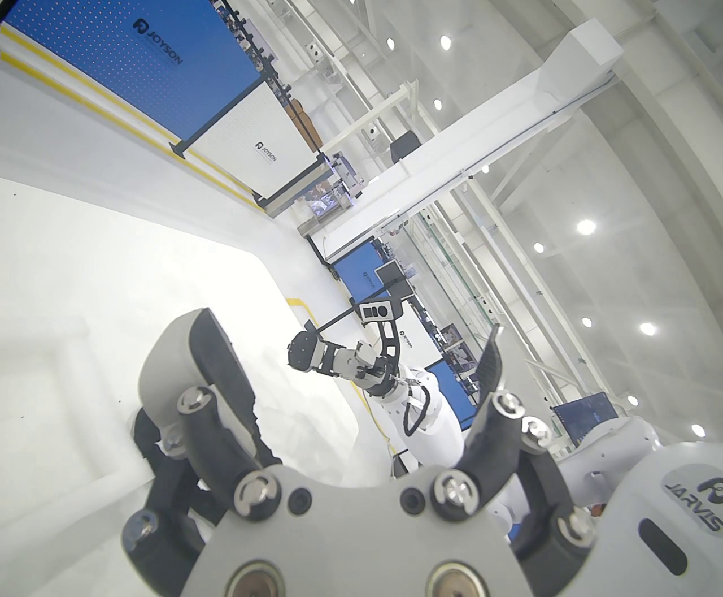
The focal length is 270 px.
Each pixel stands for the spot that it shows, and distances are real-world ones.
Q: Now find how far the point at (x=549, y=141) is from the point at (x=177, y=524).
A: Approximately 504 cm.
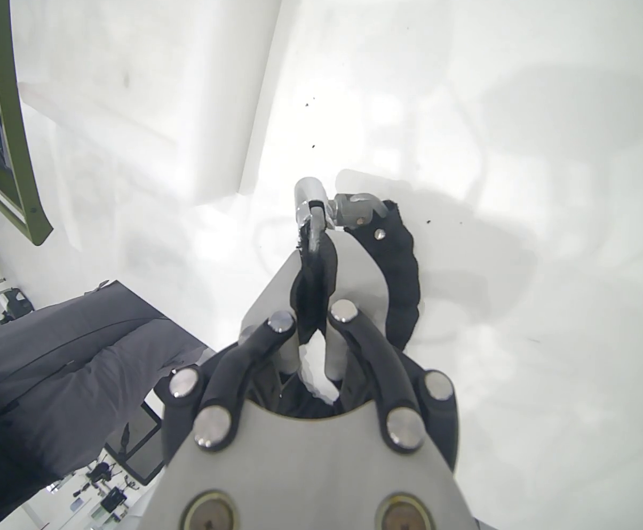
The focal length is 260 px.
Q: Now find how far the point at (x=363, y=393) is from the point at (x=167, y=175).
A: Approximately 18 cm.
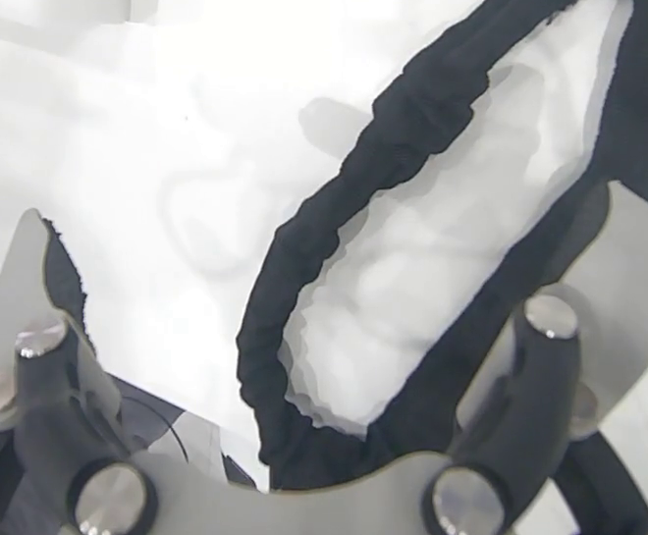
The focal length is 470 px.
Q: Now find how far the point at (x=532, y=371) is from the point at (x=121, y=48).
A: Approximately 21 cm.
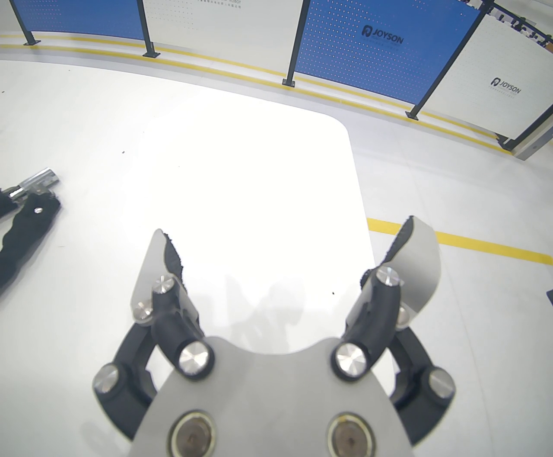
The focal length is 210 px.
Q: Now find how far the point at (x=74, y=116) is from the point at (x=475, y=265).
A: Approximately 179 cm.
